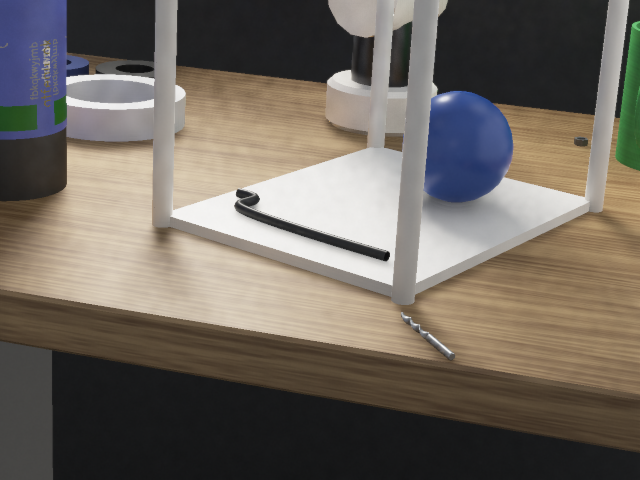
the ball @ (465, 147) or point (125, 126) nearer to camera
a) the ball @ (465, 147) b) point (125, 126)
a
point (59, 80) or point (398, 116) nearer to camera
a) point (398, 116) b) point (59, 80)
b
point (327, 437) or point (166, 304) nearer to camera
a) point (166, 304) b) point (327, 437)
a
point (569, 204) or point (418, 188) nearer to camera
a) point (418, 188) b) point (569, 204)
a
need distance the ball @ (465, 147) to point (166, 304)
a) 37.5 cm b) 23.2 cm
b
